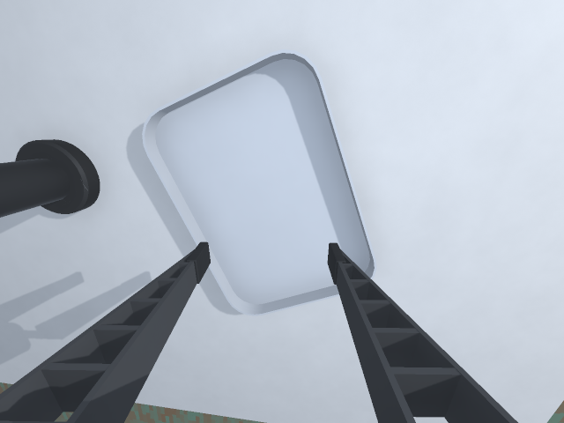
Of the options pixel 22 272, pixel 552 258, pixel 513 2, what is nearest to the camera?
pixel 513 2

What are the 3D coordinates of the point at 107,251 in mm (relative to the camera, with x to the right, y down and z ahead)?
(-248, 57, 326)

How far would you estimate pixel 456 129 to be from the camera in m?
0.238

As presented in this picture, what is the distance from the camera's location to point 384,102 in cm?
23.5

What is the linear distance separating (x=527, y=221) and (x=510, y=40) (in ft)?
0.624

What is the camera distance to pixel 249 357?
1.219ft

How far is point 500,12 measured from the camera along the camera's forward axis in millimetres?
204

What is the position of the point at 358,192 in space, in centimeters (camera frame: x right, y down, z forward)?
(8.9, -2.2, 26.8)

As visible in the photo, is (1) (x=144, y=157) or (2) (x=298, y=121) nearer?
(2) (x=298, y=121)

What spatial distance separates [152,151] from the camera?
0.846ft

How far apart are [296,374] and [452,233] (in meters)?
0.316

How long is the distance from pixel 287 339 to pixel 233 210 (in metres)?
0.220

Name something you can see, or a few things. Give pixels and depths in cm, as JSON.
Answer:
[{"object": "tray", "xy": [262, 181], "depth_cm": 27.0}]

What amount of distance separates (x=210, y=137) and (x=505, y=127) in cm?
30.8

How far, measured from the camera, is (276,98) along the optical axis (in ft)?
0.784

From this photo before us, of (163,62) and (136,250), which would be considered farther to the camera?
(136,250)

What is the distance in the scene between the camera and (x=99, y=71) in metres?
0.248

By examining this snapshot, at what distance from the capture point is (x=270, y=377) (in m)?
0.383
